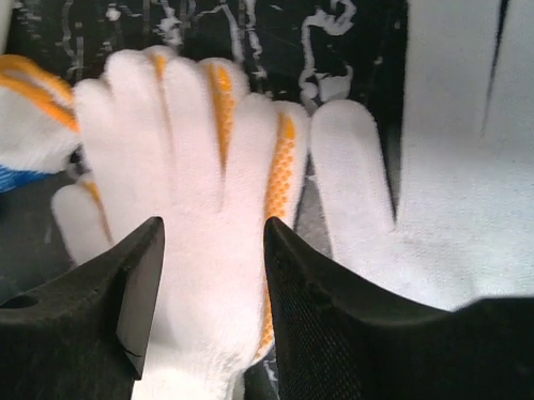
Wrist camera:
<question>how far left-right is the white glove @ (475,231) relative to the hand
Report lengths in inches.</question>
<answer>4.1 to the right</answer>
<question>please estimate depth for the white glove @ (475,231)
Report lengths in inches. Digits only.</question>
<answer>6.6</answer>
